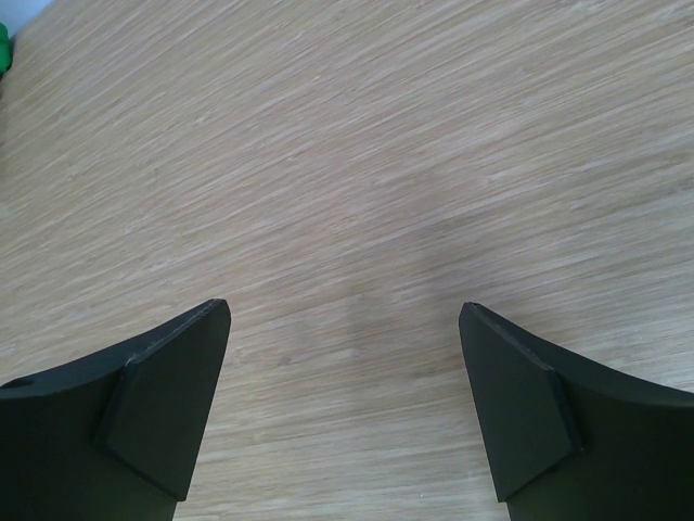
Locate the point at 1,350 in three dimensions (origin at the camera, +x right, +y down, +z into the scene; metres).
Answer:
(-0.315, 0.082, 0.382)

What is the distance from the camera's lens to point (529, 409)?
9.2 centimetres

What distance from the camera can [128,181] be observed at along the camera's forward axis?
0.346m

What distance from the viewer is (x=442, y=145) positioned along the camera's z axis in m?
0.229

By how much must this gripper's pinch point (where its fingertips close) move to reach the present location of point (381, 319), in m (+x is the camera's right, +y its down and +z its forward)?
(0.020, 0.013, 0.075)

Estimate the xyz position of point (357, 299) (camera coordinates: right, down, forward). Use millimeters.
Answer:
(5, 21, 233)

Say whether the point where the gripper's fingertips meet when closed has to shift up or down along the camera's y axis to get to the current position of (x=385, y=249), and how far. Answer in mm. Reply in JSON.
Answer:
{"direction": "up", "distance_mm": 24}

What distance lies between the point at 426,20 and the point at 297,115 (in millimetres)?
97

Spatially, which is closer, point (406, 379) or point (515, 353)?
point (515, 353)

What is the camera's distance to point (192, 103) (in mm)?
329

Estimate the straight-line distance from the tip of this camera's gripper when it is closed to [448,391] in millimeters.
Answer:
86

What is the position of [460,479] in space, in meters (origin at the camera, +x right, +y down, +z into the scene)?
(0.051, 0.100, 0.192)

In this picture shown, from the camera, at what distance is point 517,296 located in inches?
7.75

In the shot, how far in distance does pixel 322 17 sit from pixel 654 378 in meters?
0.280

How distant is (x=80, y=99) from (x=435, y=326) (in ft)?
1.330

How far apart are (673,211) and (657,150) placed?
0.028 m

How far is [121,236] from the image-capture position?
1.103 ft

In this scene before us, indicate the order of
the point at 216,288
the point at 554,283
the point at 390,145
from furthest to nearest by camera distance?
the point at 216,288, the point at 390,145, the point at 554,283

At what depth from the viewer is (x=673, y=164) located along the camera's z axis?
0.589ft

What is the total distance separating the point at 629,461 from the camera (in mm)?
60

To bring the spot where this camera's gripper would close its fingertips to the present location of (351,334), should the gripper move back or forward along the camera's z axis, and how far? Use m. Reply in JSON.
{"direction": "forward", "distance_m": 0.081}

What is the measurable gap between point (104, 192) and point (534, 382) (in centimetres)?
37.4

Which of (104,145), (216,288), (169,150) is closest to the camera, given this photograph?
(216,288)

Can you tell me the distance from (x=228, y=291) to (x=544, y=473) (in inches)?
8.87

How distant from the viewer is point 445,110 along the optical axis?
0.762ft

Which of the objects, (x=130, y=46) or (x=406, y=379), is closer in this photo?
(x=406, y=379)
